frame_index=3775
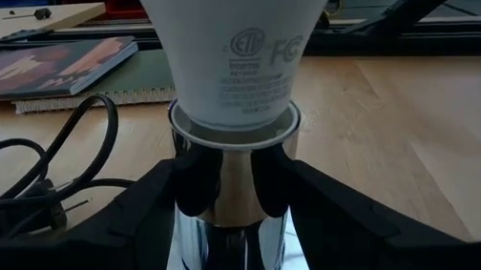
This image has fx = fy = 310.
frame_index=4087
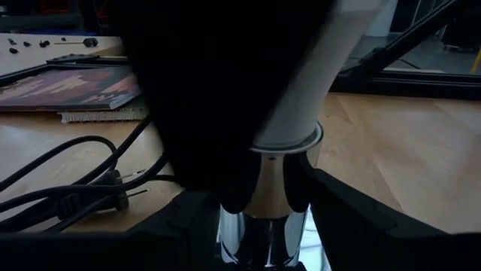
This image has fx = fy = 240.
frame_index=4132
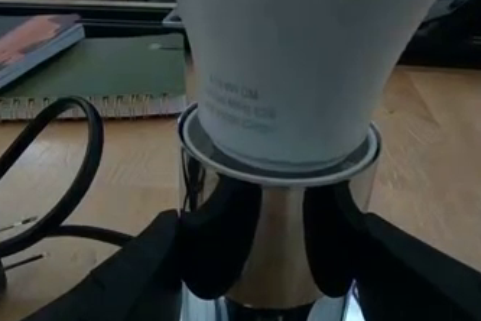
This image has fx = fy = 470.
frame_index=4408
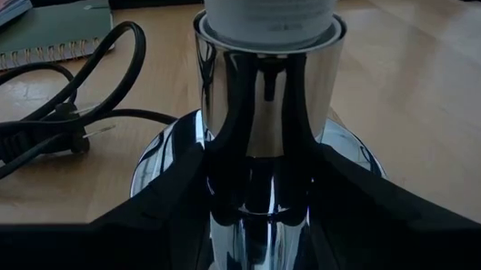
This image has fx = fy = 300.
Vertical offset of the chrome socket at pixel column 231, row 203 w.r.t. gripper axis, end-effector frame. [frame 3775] 0.1 centimetres down.
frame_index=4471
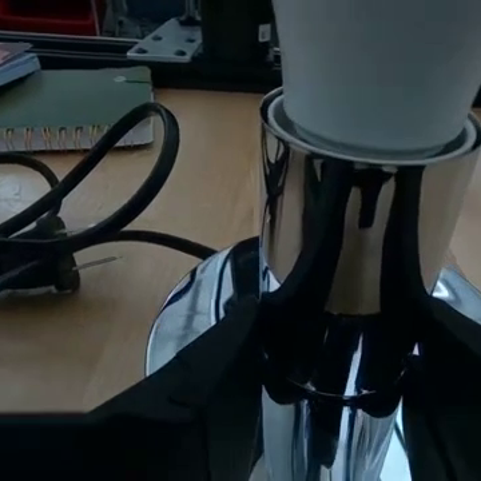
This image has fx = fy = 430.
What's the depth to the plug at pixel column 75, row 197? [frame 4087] The plug at pixel column 75, row 197 sits about 14.4 centimetres away.
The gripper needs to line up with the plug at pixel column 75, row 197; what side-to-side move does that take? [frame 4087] 11.0 centimetres to the left or so.
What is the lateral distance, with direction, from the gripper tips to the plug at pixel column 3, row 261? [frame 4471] Should be 12.3 centimetres to the left.
